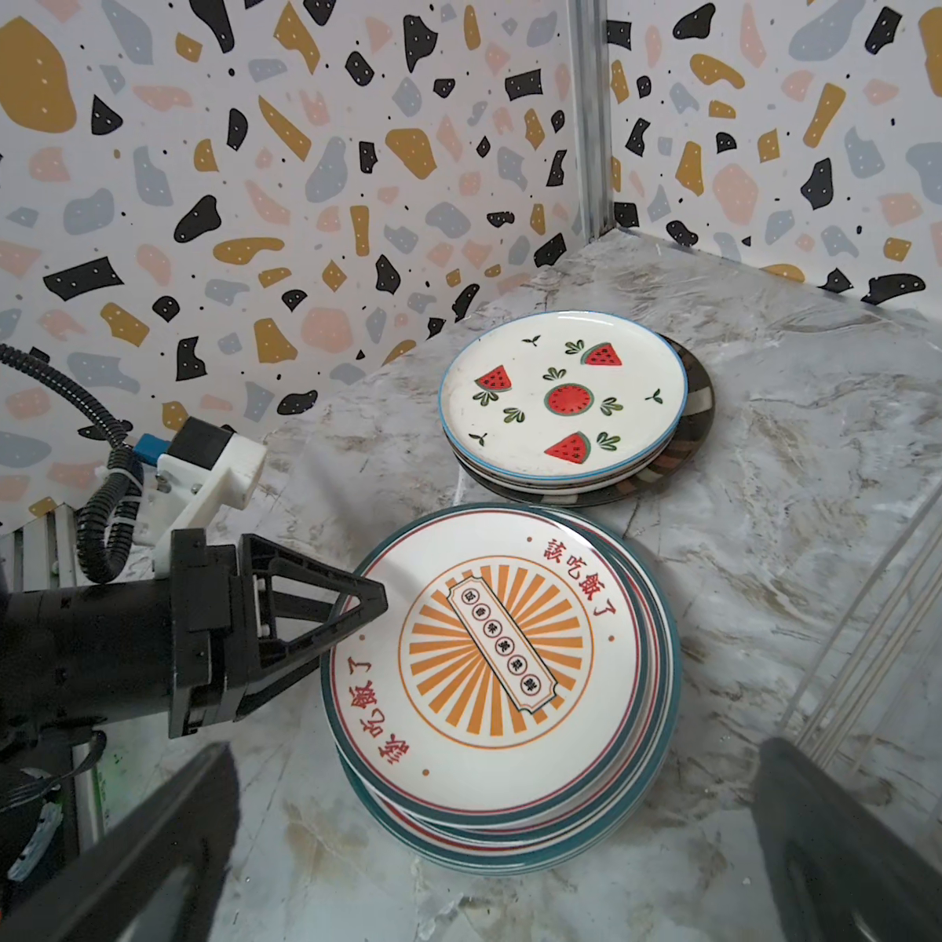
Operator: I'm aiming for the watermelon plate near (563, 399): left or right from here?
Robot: Right, no doubt.
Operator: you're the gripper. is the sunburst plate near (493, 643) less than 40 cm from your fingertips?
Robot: Yes
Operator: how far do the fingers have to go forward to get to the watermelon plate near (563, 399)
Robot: Close to 36.2 cm.
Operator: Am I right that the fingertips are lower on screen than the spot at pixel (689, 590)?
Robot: Yes.
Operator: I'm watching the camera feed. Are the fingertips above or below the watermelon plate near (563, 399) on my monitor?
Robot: The fingertips appear below the watermelon plate near (563, 399) in the picture.
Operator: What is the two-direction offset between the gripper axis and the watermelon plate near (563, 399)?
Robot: It's 5.1 cm right and 6.3 cm down in the gripper's frame.
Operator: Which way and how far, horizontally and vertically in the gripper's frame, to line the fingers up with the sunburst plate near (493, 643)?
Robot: To line the gripper up with the sunburst plate near (493, 643) in its own frame, it should move 0.5 cm left and 14.0 cm down.
